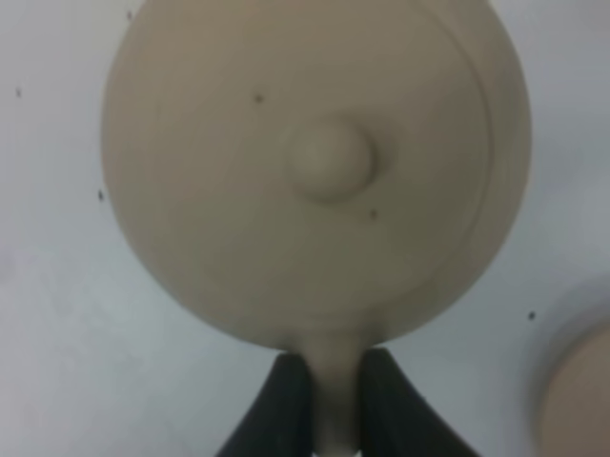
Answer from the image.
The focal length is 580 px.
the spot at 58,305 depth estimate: 10.7 in.
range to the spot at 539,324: 11.3 in.
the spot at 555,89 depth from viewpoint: 11.4 in.
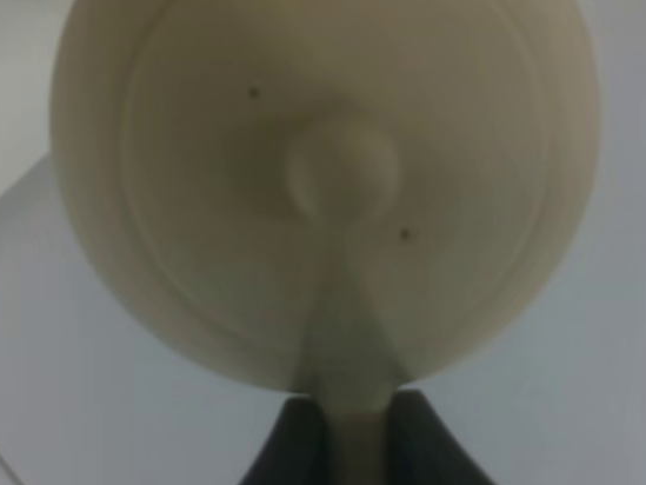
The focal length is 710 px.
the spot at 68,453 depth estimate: 13.1 in.
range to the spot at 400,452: 3.9 in.
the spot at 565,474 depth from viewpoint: 12.1 in.
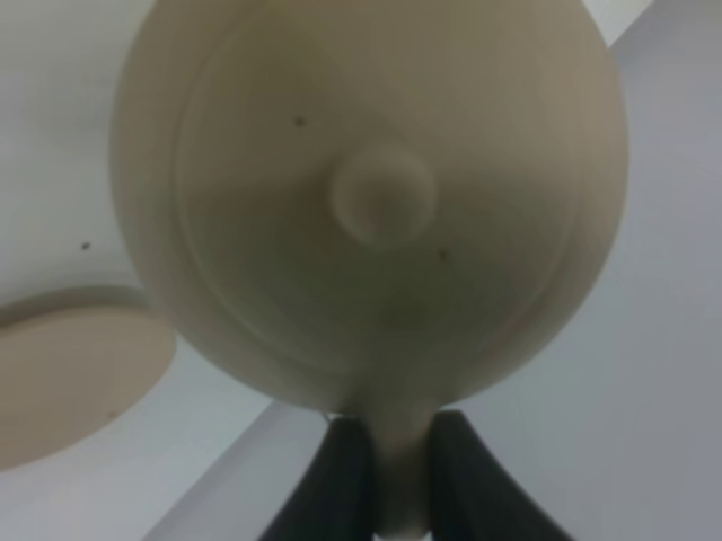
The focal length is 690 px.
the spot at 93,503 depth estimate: 16.0 in.
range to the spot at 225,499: 20.1 in.
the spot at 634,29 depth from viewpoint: 13.9 in.
